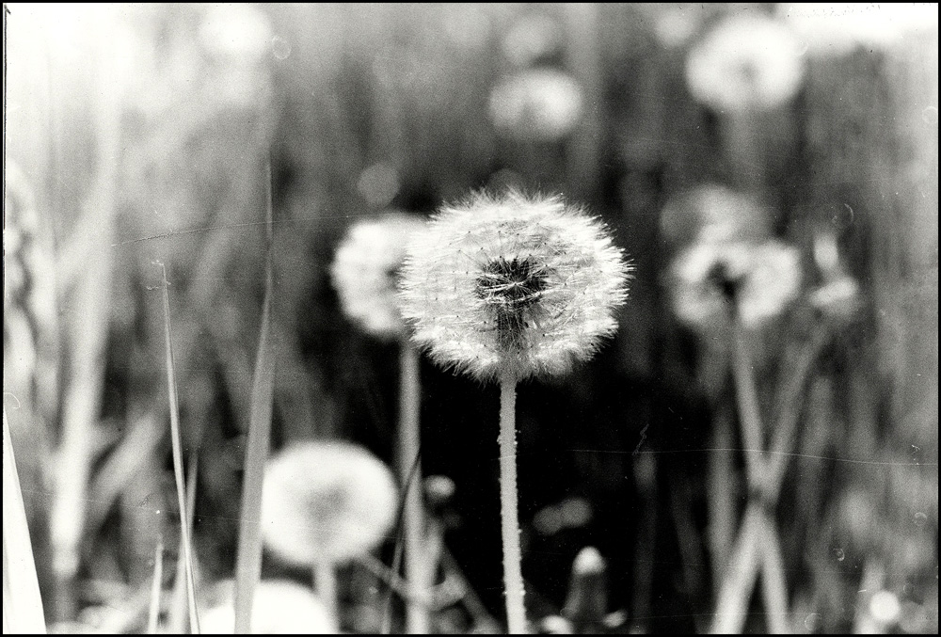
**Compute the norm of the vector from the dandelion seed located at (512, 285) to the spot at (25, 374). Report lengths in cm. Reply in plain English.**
The 3D distance between the dandelion seed located at (512, 285) and the spot at (25, 374) comes to 11 centimetres.

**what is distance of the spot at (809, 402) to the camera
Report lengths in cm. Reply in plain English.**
The camera is separated from the spot at (809, 402) by 16 centimetres.

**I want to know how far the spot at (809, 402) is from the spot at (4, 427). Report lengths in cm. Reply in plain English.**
The segment joining the spot at (809, 402) and the spot at (4, 427) has a length of 17 centimetres.

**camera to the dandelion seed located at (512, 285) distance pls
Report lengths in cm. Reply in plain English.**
From the viewpoint of this photo, the dandelion seed located at (512, 285) is 15 centimetres away.

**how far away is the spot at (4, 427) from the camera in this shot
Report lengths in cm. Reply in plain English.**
The spot at (4, 427) lies at roughly 16 centimetres from the camera.

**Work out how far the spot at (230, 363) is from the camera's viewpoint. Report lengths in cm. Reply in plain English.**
The distance from the camera to the spot at (230, 363) is 16 centimetres.

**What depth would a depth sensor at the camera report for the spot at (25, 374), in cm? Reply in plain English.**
The distance between the lens and the spot at (25, 374) is 16 centimetres.

